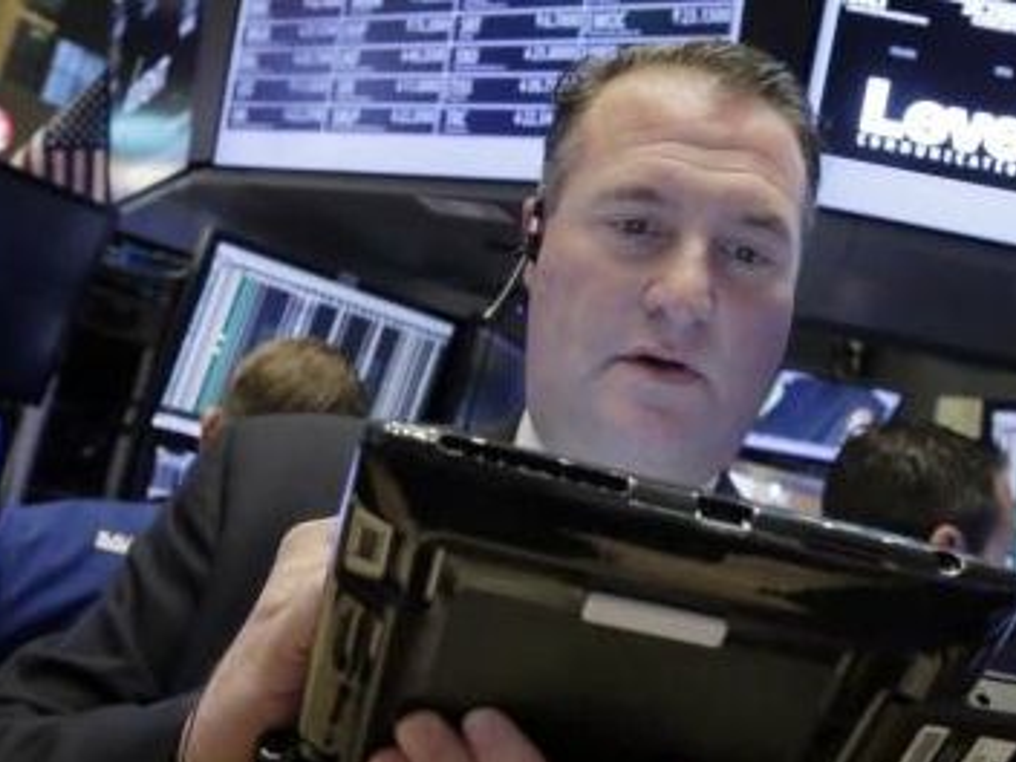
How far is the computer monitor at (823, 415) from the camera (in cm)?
229.9
